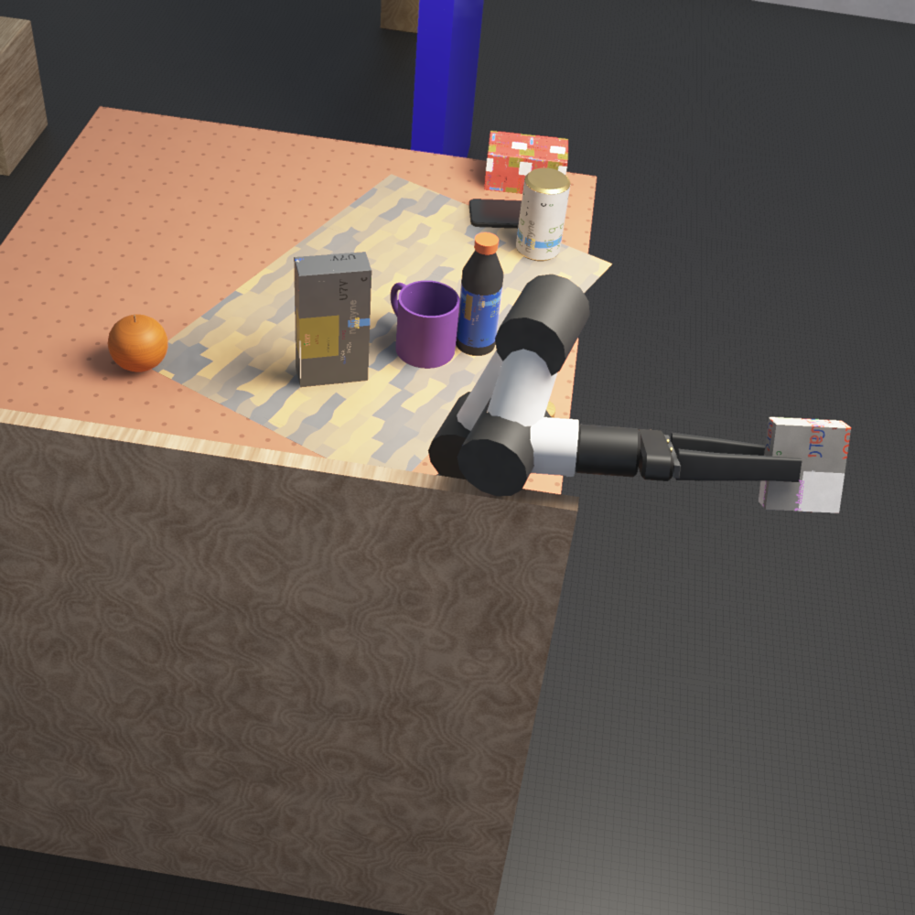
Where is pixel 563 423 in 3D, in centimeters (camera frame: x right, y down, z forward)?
(10.4, -3.4, 124.2)

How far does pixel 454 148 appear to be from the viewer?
3.06 metres

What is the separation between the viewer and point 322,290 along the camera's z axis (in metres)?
1.52

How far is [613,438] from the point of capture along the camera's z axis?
4.044 feet

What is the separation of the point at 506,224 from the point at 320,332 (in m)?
0.47

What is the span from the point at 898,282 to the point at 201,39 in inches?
86.53

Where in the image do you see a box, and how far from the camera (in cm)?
(332, 317), 154.9 cm

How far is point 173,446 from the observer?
1.29 m

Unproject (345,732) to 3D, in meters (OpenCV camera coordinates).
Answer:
(-0.142, 0.349, 1.596)

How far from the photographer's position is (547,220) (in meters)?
1.80

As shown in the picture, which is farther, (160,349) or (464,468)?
(160,349)

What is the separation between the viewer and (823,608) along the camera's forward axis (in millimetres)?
2415

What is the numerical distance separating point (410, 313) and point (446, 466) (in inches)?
12.05

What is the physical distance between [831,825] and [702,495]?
29.93 inches

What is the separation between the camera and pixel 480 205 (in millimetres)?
1938

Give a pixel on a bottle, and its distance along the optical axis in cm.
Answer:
(479,297), 162.1 cm

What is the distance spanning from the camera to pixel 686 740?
2174 millimetres

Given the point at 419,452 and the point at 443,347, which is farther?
the point at 443,347

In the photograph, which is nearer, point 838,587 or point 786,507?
point 786,507
